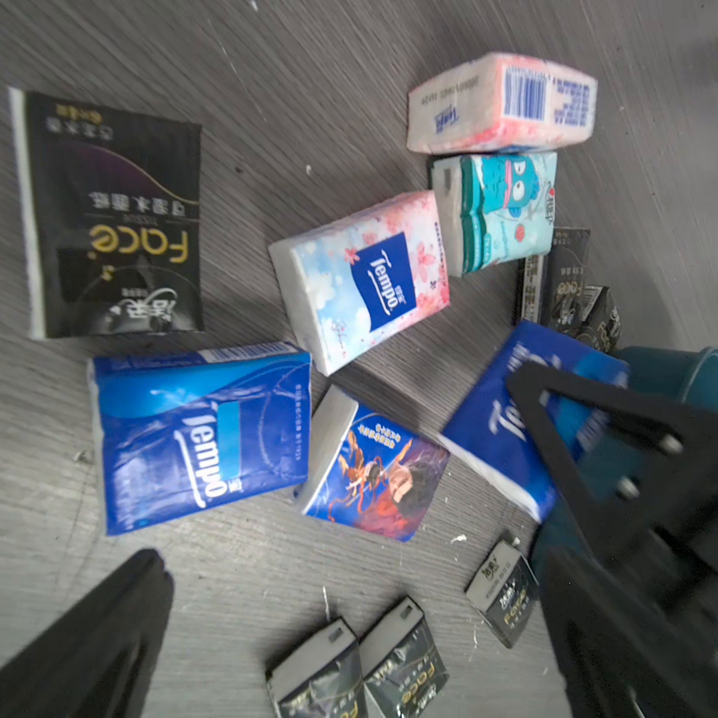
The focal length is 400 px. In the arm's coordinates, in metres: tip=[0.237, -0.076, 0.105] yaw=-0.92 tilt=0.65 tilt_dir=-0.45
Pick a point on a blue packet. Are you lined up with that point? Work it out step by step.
Blue packet: at (203, 417)
Going straight down, the gripper lands at: (246, 463)
Offset right in the image ≈ -0.014 m
Offset up in the image ≈ 0.020 m
Image right, in the arm's axes = (cos(yaw), sin(yaw)) = (cos(-0.92), sin(-0.92)) = (0.606, -0.796)
Image up, in the arm's axes = (-sin(yaw), cos(yaw)) = (0.796, 0.606)
Move = offset right × image right + offset up × image up = -0.014 × (0.606, -0.796) + 0.020 × (0.796, 0.606) = (0.007, 0.023) m
Goal = tip + move = (0.237, -0.076) + (0.007, 0.023) = (0.244, -0.053) m
Distance to move = √(0.007² + 0.023²) = 0.024 m
Lined up (within 0.02 m)? 0.024 ≥ 0.02, so no
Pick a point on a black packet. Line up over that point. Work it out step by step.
Black packet: at (315, 684)
Going straight down, the gripper lands at: (246, 463)
Offset right in the image ≈ 0.032 m
Offset up in the image ≈ -0.123 m
Image right, in the arm's axes = (cos(yaw), sin(yaw)) = (cos(-0.92), sin(-0.92)) = (0.606, -0.796)
Image up, in the arm's axes = (-sin(yaw), cos(yaw)) = (0.796, 0.606)
Move = offset right × image right + offset up × image up = 0.032 × (0.606, -0.796) + (-0.123) × (0.796, 0.606) = (-0.079, -0.100) m
Goal = tip + move = (0.237, -0.076) + (-0.079, -0.100) = (0.158, -0.176) m
Distance to move = √((-0.079)² + (-0.100)²) = 0.127 m
Lined up already (within 0.02 m)? 0.127 ≥ 0.02, so no
